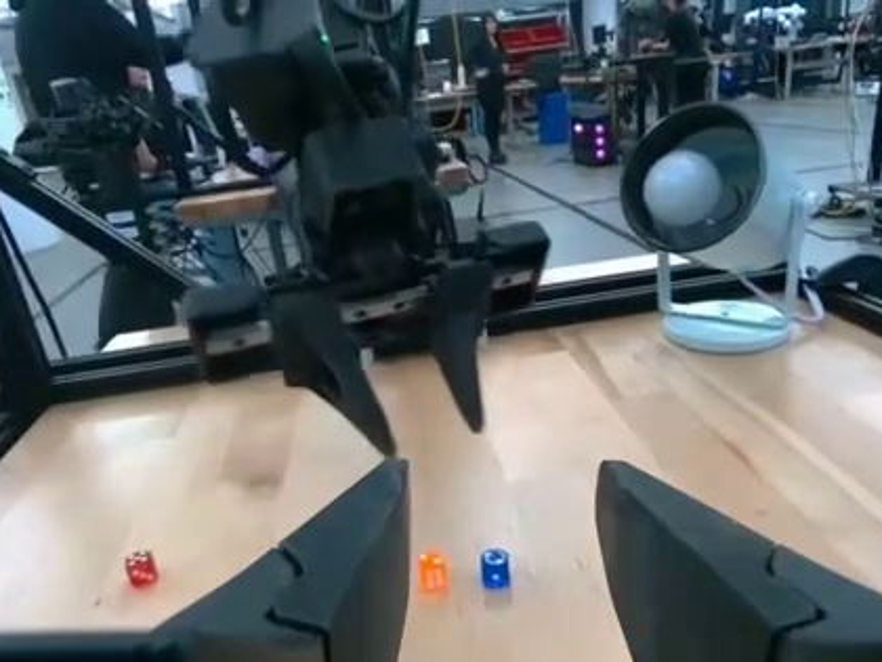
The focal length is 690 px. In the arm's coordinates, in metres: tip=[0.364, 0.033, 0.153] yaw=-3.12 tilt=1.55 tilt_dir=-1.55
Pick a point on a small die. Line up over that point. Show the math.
Small die: at (141, 568)
Where the gripper would land: below the image
Offset right in the image ≈ -0.198 m
Offset up in the image ≈ 0.206 m
Image right, in the arm's axes = (cos(yaw), sin(yaw)) = (cos(-3.12), sin(-3.12)) = (-1.000, -0.022)
Image up, in the arm's axes = (-sin(yaw), cos(yaw)) = (0.022, -1.000)
Move = offset right × image right + offset up × image up = -0.198 × (-1.000, -0.022) + 0.206 × (0.022, -1.000) = (0.203, -0.202) m
Target = tip + move = (0.364, 0.033) + (0.203, -0.202) = (0.567, -0.169) m
Distance to move = √(0.203² + (-0.202)²) = 0.286 m
Lined up to begin with (within 0.02 m)? 0.286 ≥ 0.02, so no
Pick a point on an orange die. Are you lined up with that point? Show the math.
Orange die: at (431, 560)
Where the gripper would land: below the image
Offset right in the image ≈ -0.040 m
Offset up in the image ≈ 0.191 m
Image right, in the arm's axes = (cos(yaw), sin(yaw)) = (cos(-3.12), sin(-3.12)) = (-1.000, -0.022)
Image up, in the arm's axes = (-sin(yaw), cos(yaw)) = (0.022, -1.000)
Move = offset right × image right + offset up × image up = -0.040 × (-1.000, -0.022) + 0.191 × (0.022, -1.000) = (0.044, -0.190) m
Target = tip + move = (0.364, 0.033) + (0.044, -0.190) = (0.408, -0.157) m
Distance to move = √(0.044² + (-0.190)²) = 0.195 m
Lined up (within 0.02 m)? 0.195 ≥ 0.02, so no
